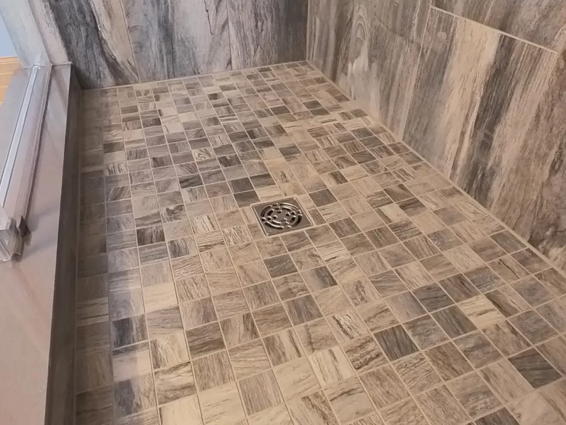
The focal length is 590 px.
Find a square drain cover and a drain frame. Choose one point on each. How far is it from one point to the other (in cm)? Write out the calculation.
Square drain cover: at (281, 216), depth ~ 109.9 cm
Drain frame: at (284, 203), depth ~ 113.0 cm
Gap across the image ~ 2.6 cm
Depth gap = 113.0 - 109.9 = 3.1 cm
Total distance = sqrt(gap across the image**2 + depth gap**2) = sqrt(2.6**2 + 3.1**2) = 4.0 cm
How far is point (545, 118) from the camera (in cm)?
95.0
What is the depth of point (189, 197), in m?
1.14
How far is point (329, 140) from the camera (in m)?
1.31
